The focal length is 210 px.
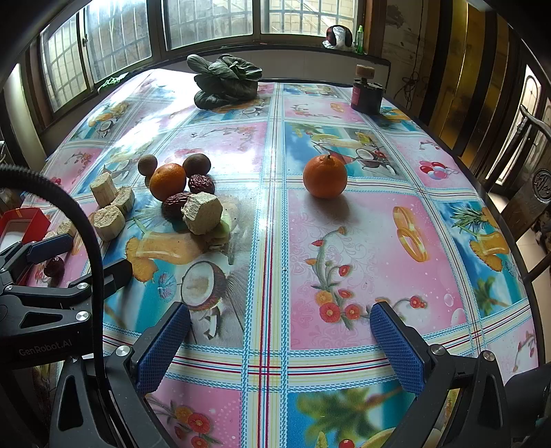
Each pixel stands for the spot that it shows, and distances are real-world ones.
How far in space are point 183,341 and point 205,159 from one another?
14.6cm

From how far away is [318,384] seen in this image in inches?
3.52

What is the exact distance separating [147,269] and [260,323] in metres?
0.09

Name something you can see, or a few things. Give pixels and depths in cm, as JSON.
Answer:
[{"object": "table", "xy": [344, 242], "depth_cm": 14.1}]

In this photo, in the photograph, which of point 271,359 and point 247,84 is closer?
point 271,359

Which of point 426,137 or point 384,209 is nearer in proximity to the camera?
point 384,209

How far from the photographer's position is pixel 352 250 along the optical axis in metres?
0.14

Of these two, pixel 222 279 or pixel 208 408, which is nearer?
pixel 208 408

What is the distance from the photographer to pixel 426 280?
0.12 m

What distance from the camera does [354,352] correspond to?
99 mm

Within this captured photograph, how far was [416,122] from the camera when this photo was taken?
28.6 centimetres

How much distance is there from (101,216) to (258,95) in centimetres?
37.1

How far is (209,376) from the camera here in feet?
0.30

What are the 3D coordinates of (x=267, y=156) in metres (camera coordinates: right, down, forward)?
(-0.010, -0.089, 0.201)

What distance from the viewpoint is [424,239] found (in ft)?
0.46

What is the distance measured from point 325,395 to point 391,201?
0.518 ft

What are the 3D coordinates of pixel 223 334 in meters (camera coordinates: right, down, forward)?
(-0.029, 0.048, 0.106)

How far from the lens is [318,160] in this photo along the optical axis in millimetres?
145
